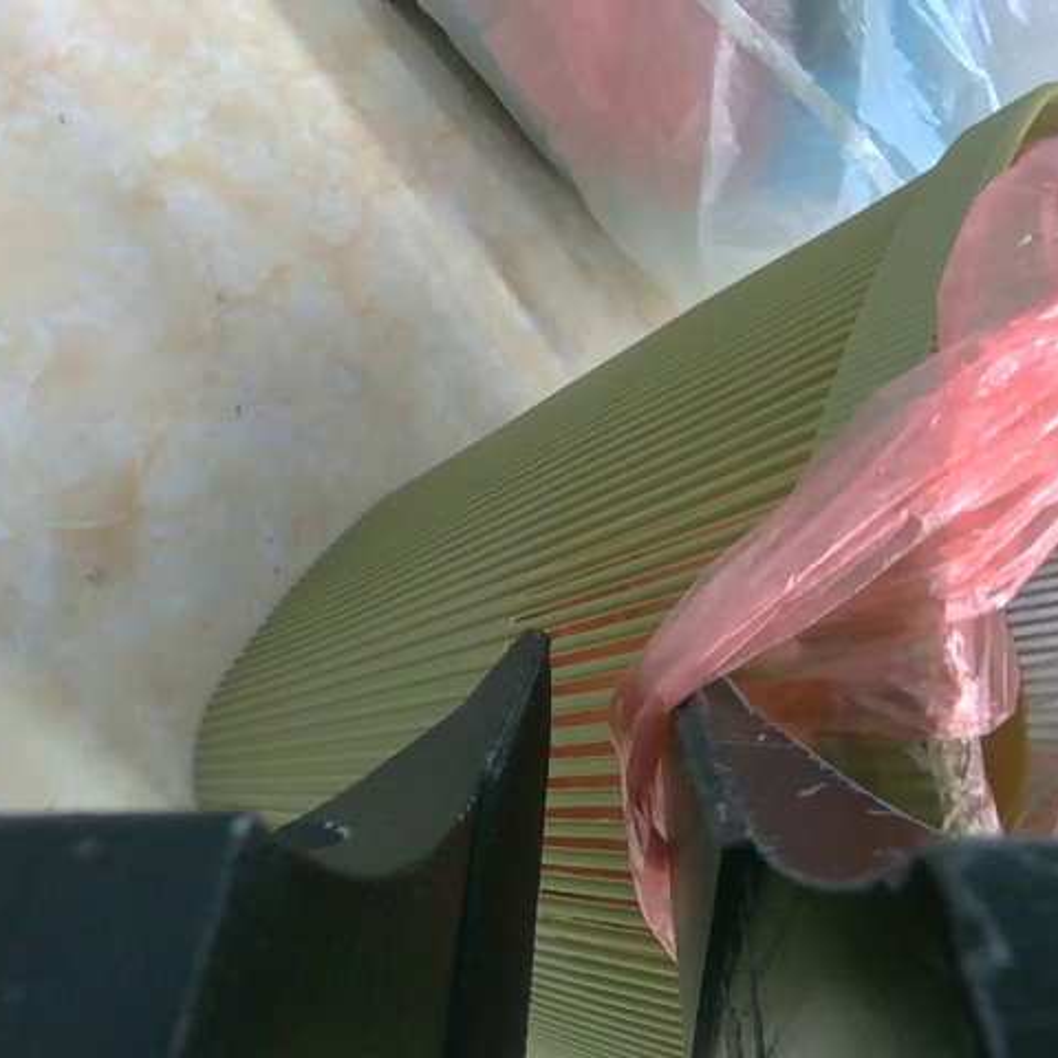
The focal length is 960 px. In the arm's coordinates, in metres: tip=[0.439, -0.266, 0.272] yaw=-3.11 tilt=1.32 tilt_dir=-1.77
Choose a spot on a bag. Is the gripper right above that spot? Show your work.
Bag: pixel (1008, 505)
Spot straight below the gripper: (606, 652)
Gap right in the image ≈ 0.032 m
Gap up in the image ≈ 0.018 m
Image right, in the arm's axes = (cos(yaw), sin(yaw)) = (cos(-3.11), sin(-3.11)) = (-1.000, -0.032)
Image up, in the arm's axes = (-sin(yaw), cos(yaw)) = (0.032, -1.000)
Move = gap right · image right + gap up · image up = 0.032 · (-1.000, -0.032) + 0.018 · (0.032, -1.000) = (-0.031, -0.019) m
Target = tip + move = (0.439, -0.266) + (-0.031, -0.019) = (0.408, -0.285) m
Distance to move = √((-0.031)² + (-0.019)²) = 0.036 m
Lined up (within 0.02 m)? 0.036 ≥ 0.02, so no
